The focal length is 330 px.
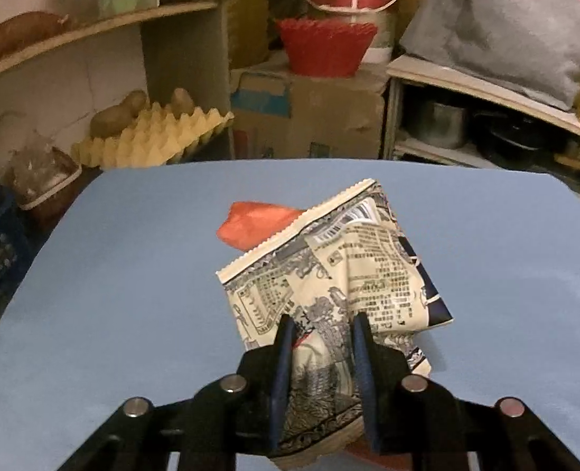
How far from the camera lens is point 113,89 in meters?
0.66

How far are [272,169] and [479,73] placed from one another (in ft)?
2.10

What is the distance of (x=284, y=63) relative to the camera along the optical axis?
0.77 meters

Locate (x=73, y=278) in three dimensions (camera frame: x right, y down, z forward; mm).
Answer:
(-221, 42, 275)

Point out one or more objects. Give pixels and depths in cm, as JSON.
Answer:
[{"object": "red basket", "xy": [326, 47], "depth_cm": 60.4}, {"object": "blue table", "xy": [110, 313], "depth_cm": 24.4}]

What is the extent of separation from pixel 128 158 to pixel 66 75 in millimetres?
275

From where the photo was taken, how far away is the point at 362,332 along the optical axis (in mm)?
101

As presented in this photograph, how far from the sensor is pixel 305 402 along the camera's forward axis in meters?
0.10

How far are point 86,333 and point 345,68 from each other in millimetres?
683

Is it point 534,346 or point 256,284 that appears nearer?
point 256,284

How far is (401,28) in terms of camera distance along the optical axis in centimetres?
76.9

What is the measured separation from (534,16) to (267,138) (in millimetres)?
705

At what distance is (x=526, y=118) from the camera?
652mm

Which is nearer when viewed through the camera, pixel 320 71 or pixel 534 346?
pixel 534 346

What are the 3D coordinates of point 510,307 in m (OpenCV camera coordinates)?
(0.189, 0.063, 0.230)

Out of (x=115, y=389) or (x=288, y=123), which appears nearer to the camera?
(x=115, y=389)

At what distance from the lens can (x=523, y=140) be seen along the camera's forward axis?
0.63 metres

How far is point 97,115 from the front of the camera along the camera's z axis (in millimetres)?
594
